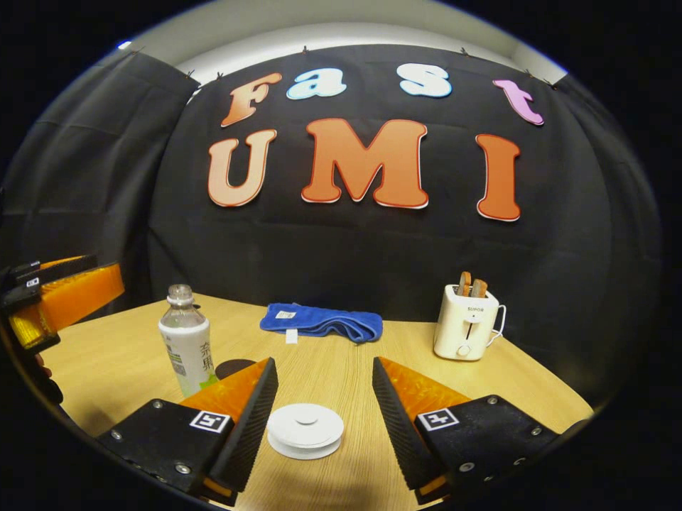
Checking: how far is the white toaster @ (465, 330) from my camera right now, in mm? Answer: 443 millimeters.
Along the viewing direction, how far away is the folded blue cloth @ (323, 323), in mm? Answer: 640 millimeters.
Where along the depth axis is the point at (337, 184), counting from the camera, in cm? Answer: 65.8 centimeters.
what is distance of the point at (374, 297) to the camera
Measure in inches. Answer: 28.1 inches.
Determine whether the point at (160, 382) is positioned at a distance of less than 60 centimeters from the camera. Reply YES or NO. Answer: YES.
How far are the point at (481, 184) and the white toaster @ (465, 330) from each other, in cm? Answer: 46.6 centimeters.
